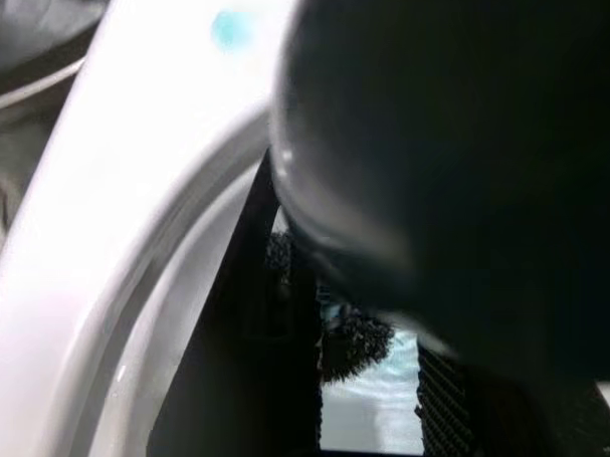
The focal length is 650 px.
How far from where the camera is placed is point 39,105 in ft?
1.30

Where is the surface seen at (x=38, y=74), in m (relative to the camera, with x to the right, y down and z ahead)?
(-0.163, -0.094, 0.388)

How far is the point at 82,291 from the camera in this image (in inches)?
9.52

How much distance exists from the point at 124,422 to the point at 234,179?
12.1 cm

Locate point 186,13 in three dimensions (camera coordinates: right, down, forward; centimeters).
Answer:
(-5.0, -9.0, 26.4)

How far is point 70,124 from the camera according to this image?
25.3 centimetres

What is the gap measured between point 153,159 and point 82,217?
0.04m

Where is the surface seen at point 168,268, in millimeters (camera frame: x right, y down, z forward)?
(-64, 18, 307)

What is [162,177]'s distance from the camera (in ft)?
0.83

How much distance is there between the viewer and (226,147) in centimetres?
26.3

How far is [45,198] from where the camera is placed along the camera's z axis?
0.809 feet

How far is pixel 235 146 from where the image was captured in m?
0.27

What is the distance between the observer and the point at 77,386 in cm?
24.1

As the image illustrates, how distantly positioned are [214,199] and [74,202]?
6.7cm

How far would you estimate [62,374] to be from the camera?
0.776 feet
